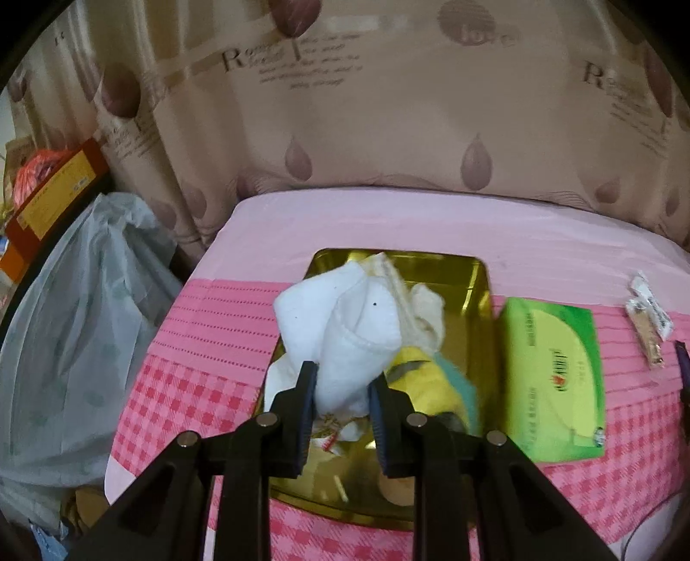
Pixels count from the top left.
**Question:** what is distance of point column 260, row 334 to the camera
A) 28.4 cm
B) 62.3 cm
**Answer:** A) 28.4 cm

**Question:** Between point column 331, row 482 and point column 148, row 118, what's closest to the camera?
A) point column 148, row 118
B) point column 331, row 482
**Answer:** B) point column 331, row 482

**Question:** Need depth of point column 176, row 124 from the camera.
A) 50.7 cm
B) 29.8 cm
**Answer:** B) 29.8 cm

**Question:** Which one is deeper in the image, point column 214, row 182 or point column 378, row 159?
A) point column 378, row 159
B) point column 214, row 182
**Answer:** B) point column 214, row 182

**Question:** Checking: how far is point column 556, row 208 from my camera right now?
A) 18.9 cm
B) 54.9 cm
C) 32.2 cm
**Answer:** C) 32.2 cm

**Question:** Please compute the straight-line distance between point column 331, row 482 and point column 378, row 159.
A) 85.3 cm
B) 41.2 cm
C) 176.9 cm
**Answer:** B) 41.2 cm

